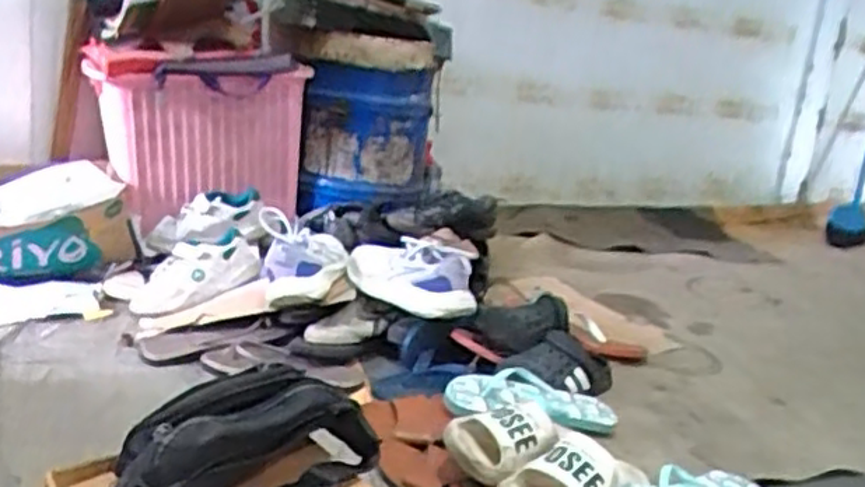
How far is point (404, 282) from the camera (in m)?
1.238
